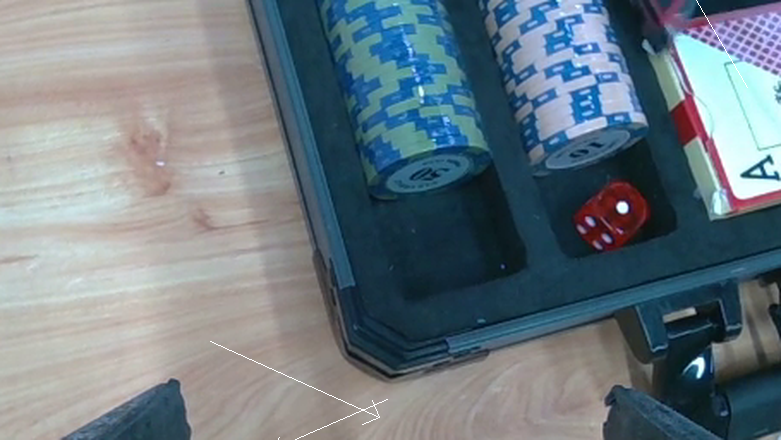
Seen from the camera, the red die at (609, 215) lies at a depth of 9 inches.
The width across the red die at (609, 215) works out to 1 inch.
